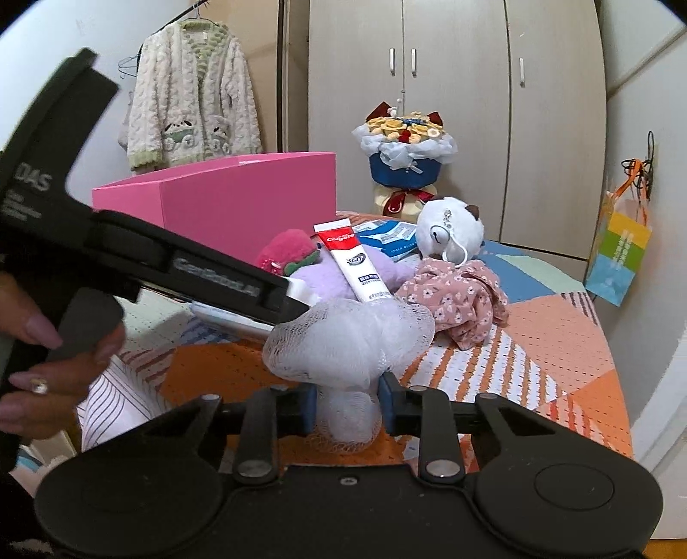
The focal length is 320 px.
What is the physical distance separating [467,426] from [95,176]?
70.85 inches

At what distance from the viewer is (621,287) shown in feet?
1.67

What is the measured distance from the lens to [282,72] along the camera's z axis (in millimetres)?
788

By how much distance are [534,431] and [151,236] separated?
0.14m

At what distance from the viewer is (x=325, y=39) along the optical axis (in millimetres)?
865

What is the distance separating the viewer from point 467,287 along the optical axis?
0.19 meters

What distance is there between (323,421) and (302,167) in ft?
1.09

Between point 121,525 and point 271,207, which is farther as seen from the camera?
point 271,207

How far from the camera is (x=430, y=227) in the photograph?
1.019ft

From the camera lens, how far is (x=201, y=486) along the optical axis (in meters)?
0.05

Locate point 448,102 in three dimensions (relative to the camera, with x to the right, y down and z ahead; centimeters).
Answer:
(32.7, -64.5, 84.7)

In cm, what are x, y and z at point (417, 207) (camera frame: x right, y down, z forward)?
(19.6, -26.9, 85.0)

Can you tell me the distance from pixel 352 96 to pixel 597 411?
3.699 feet

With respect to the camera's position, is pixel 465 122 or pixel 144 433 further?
pixel 465 122

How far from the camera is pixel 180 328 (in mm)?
228

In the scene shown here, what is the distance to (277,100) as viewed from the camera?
0.82m

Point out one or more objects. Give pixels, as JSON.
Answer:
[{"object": "white mesh bath puff", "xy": [350, 344]}]

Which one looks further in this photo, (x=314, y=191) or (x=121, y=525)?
(x=314, y=191)
